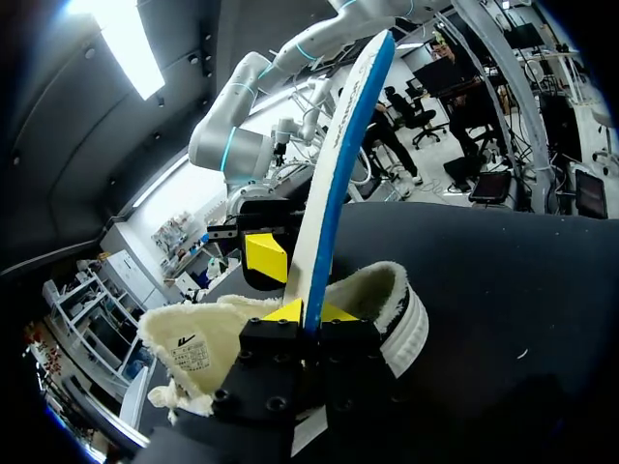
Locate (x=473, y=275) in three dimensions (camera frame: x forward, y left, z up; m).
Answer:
(0.122, -0.130, -0.039)

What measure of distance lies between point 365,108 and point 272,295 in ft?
0.979

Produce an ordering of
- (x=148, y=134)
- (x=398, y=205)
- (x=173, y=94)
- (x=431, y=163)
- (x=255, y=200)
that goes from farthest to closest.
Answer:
(x=148, y=134)
(x=173, y=94)
(x=431, y=163)
(x=398, y=205)
(x=255, y=200)

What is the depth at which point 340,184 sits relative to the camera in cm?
7.8

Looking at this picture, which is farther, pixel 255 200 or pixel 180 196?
pixel 180 196

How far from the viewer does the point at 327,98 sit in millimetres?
1263

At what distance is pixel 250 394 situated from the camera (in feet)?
0.153

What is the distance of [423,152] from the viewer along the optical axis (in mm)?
2553

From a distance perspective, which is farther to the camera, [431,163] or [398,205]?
[431,163]

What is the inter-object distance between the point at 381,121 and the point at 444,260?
7.410 ft

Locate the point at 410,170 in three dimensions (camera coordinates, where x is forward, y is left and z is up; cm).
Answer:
(205.9, -111.9, 64.3)

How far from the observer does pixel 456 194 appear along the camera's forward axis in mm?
1368

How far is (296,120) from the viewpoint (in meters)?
1.264

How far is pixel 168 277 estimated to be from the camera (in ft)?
11.439

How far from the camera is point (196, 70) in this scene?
2311 millimetres

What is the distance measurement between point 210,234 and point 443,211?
0.262 meters

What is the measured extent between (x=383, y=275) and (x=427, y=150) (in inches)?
122.27

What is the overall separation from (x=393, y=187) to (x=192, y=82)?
3789mm

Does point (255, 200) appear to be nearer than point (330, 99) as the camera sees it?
Yes

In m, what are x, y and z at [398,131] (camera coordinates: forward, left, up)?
(4.026, -2.008, 2.195)

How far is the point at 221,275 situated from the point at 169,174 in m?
3.808

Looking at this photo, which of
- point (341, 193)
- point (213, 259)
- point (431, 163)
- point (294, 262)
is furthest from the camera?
point (431, 163)

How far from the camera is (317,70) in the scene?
413.1 centimetres
